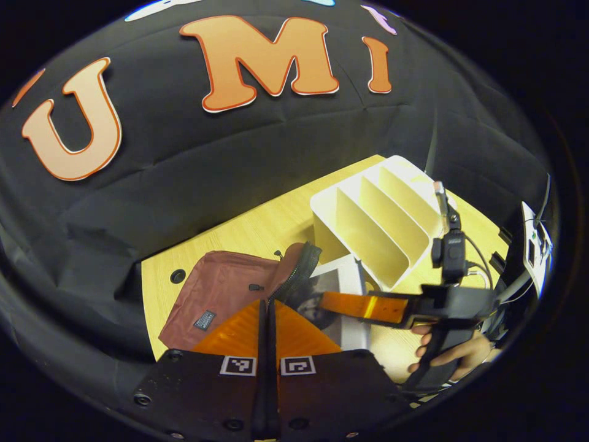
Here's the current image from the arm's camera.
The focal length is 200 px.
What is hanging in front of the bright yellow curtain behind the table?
The curtain behind the table is black rather than yellow, and large letters are on it.
Depth reading at the wooden table at [250, 227] (cm)? No need to be exact.
62
How far is the maroon schoolbag at [221, 288] from where the picture was taken (cm)? No need to be exact.
37
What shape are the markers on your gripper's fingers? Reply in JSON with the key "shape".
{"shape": "square"}
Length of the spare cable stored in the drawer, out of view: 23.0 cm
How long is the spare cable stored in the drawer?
The spare cable is 23.0 cm long.
What distance separates the cream bookshelf at [378, 227] from the camera (cm)? No need to be exact.
37
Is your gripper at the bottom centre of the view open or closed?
It looks closed.
